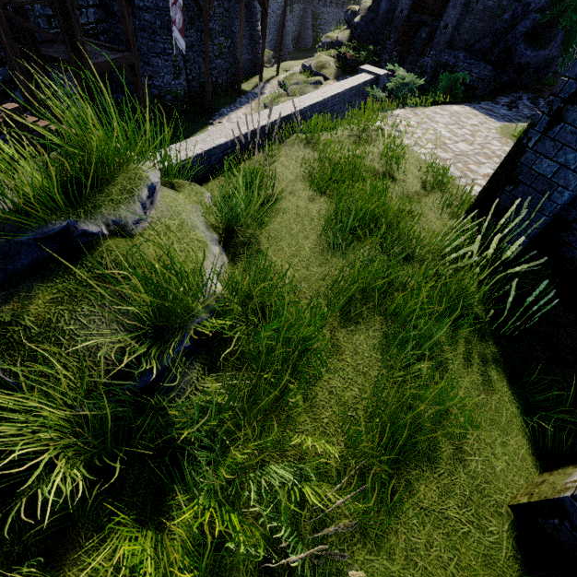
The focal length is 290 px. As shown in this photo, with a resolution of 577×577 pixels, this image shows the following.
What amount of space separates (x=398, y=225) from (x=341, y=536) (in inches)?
146

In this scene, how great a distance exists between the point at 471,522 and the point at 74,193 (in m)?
4.21

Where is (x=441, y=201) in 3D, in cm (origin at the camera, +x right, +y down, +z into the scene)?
(273, -156, 531)

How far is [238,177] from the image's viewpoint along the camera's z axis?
3562 millimetres

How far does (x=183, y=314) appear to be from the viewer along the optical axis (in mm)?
2405

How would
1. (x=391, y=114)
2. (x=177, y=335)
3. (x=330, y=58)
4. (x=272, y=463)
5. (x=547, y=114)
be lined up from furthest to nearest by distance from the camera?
(x=330, y=58) → (x=391, y=114) → (x=547, y=114) → (x=177, y=335) → (x=272, y=463)

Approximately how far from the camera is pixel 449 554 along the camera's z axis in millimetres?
2023

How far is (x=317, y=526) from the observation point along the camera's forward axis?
201 centimetres

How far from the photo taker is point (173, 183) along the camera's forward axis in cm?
401

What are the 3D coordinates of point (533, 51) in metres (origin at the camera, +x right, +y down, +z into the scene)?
(10.99, -10.66, 13.39)

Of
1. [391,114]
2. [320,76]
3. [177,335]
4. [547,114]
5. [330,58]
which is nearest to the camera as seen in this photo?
[177,335]

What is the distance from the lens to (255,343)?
2.70m

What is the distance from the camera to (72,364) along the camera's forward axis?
2.17 m

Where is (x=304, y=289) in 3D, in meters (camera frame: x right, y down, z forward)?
(0.19, 0.02, 3.45)

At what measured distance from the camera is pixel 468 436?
2.59 meters

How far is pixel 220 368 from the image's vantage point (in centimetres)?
263

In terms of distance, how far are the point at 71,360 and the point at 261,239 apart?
244cm

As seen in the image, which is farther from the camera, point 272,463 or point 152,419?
point 272,463

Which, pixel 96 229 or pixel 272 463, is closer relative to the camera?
pixel 272 463

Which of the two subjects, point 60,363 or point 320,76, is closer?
point 60,363

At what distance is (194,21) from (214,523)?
23.3 metres

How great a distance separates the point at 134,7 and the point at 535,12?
1854 cm

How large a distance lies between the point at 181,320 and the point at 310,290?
154cm
